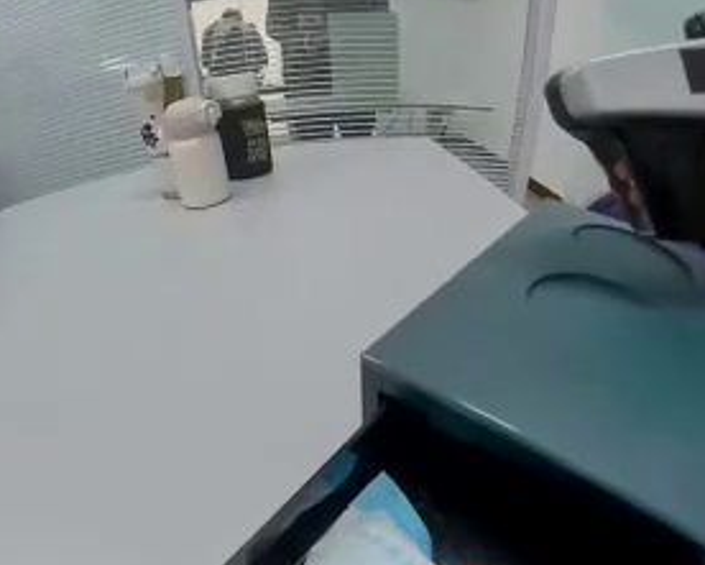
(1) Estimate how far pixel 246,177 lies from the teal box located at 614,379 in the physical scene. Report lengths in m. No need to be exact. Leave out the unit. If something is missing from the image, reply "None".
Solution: 0.58
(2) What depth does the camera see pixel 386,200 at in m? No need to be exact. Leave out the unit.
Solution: 0.50
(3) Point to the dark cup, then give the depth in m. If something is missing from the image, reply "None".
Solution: 249,141, 0.59m
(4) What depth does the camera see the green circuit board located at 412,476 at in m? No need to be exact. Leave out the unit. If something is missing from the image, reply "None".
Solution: None
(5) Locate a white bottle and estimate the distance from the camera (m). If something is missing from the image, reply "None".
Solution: 200,170, 0.49m
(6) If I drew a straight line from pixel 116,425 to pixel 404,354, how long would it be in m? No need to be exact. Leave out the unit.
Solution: 0.18
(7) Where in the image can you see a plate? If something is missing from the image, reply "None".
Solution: None
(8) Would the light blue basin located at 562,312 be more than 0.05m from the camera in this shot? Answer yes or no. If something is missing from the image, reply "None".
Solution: None
